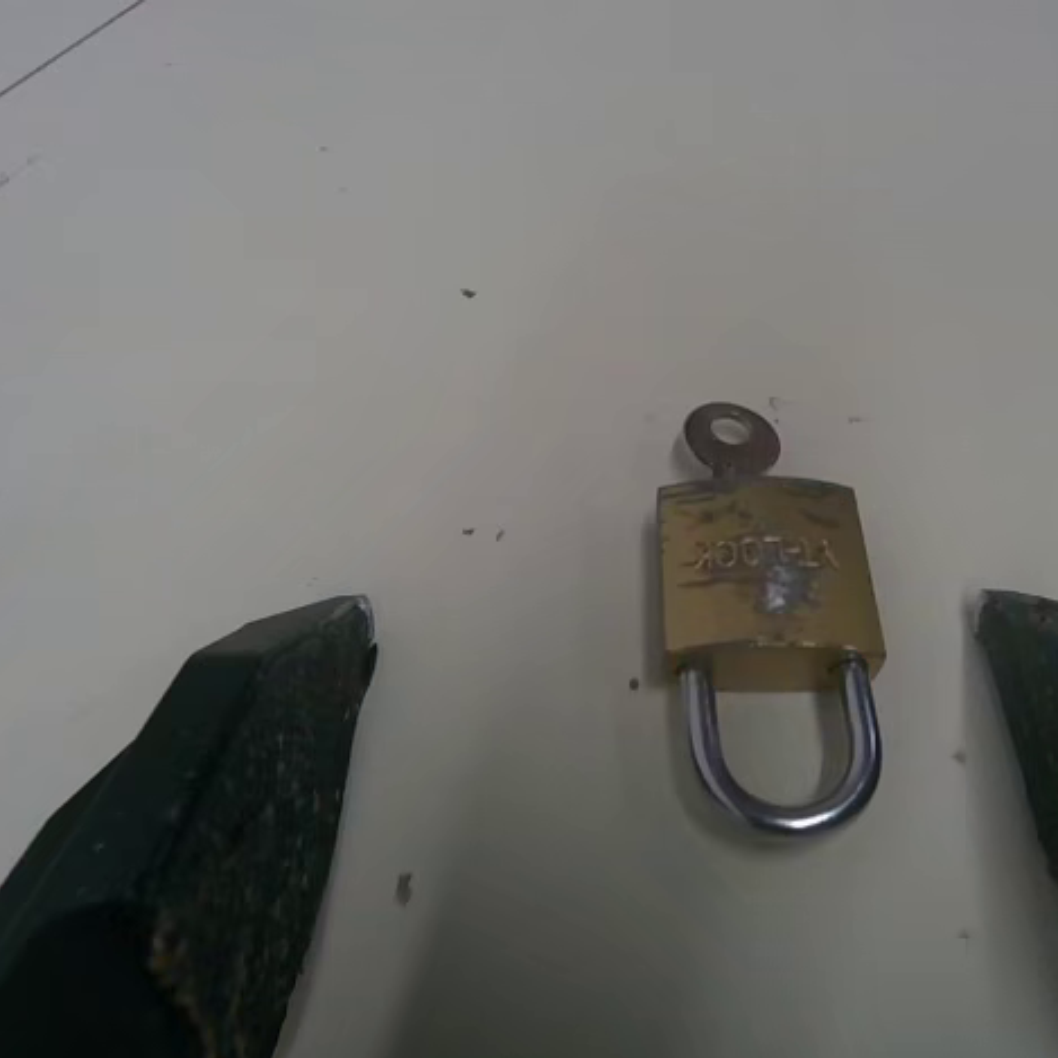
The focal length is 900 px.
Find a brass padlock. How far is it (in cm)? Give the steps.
Pixel: (768, 592)
Edges: (663, 623), (877, 613)
Size in pixels = √((877 - 663)² + (623 - 613)²) = 214 px
True size ≈ 2.3 cm
Distance from the camera = focal length × true size / size in pixels = 900 × 2.3 / 214 = 9.7 cm
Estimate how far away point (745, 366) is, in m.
0.131
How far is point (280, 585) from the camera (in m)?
0.111
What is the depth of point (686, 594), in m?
0.095
